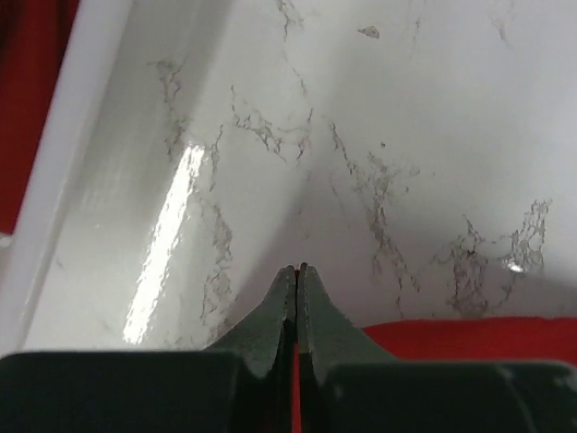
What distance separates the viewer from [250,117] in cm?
24.2

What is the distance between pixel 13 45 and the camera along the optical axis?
0.134 m

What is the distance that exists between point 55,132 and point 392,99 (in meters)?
0.175

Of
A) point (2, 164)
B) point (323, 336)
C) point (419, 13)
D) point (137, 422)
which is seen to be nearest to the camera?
point (137, 422)

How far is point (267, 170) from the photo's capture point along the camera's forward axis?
249 mm

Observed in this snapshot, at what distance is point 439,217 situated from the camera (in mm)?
260

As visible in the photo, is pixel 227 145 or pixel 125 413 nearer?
pixel 125 413

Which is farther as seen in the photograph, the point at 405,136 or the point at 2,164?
the point at 405,136

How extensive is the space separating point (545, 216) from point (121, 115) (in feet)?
0.860

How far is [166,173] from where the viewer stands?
246 mm

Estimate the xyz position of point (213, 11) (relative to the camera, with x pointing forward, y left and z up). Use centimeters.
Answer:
(22.9, 4.0, 10.9)

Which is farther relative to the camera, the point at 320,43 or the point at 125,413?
the point at 320,43

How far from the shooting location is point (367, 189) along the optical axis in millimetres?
254

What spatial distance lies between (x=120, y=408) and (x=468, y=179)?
10.15 inches

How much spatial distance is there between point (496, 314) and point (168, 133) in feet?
0.776

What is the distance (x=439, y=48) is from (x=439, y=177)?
7.3cm

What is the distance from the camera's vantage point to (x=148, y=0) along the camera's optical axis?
0.227 m

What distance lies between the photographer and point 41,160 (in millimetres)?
140

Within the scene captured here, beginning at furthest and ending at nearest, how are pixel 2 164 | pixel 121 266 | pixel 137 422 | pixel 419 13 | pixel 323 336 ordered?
1. pixel 121 266
2. pixel 419 13
3. pixel 2 164
4. pixel 323 336
5. pixel 137 422

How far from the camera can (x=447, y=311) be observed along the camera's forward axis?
274 mm

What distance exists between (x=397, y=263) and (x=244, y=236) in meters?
0.096

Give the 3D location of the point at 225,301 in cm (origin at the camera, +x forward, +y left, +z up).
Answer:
(26.5, 3.9, -5.3)

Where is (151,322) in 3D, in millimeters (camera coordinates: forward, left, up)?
(266, 85, -66)
